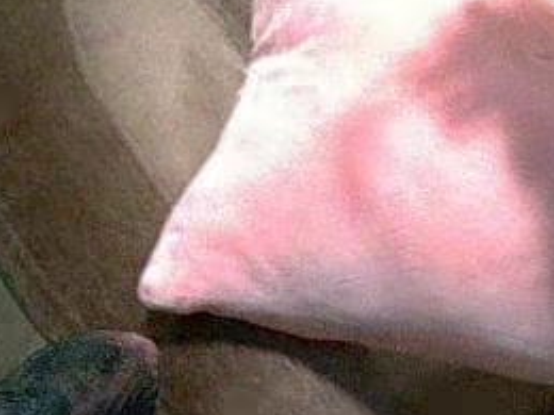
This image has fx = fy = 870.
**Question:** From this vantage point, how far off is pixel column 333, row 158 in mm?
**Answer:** 435 millimeters

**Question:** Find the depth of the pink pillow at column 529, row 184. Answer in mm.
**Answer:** 422 millimeters

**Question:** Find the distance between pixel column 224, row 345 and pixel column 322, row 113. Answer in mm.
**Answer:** 130 millimeters

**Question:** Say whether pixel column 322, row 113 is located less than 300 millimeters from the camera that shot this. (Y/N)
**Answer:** N

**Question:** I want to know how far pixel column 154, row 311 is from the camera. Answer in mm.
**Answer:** 458 millimeters

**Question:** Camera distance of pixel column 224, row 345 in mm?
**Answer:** 458 millimeters

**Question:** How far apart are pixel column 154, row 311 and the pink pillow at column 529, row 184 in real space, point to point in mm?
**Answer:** 201 millimeters

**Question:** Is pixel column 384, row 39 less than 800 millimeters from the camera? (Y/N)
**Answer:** Y

